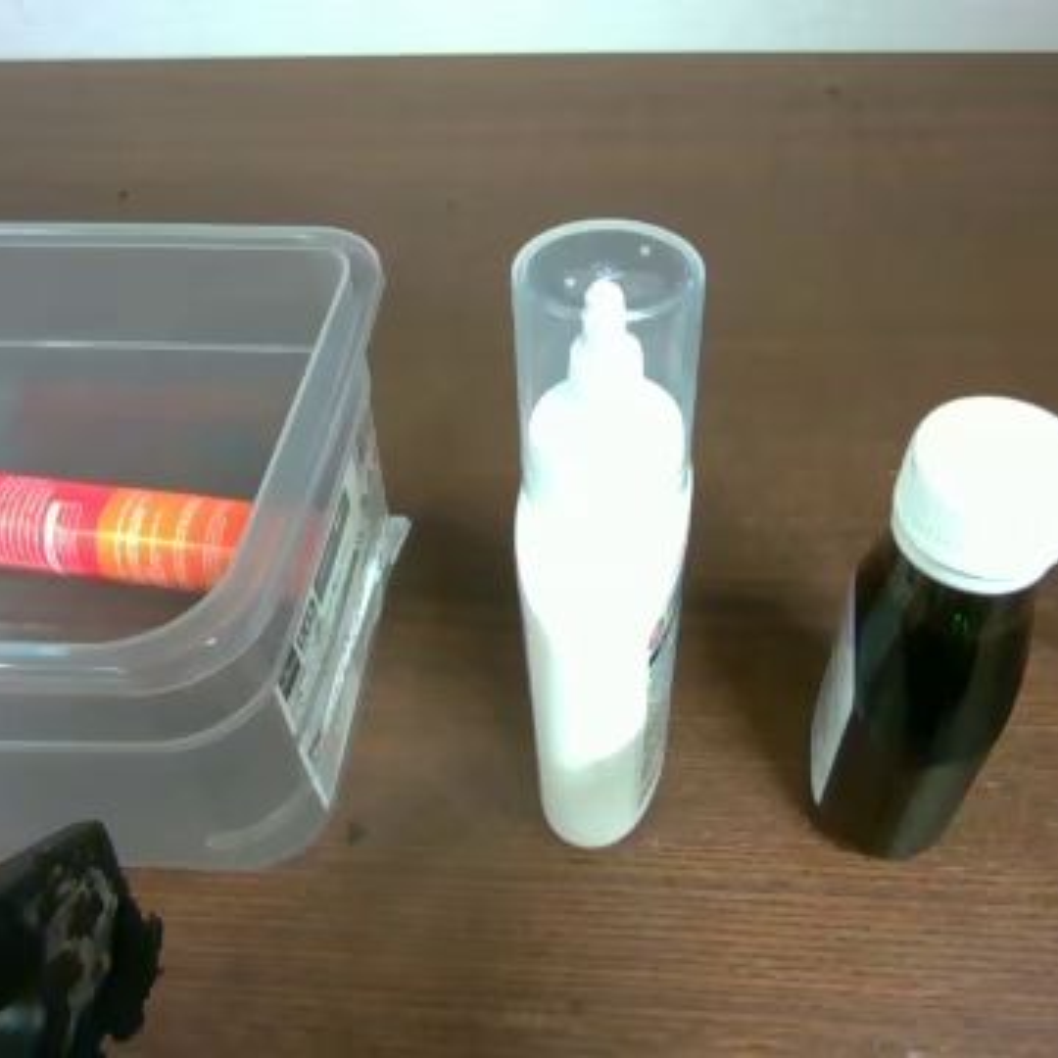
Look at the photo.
Operator: Asked to hand over the left-hand one of the two as seen in the picture, which would you give, the white spray bottle near 609,274 or the dark green bottle near 994,483?
Robot: the white spray bottle
Operator: Which way does the dark green bottle near 994,483 slide in the picture if it's pulled away from the white spray bottle near 609,274, right or left?
Robot: right
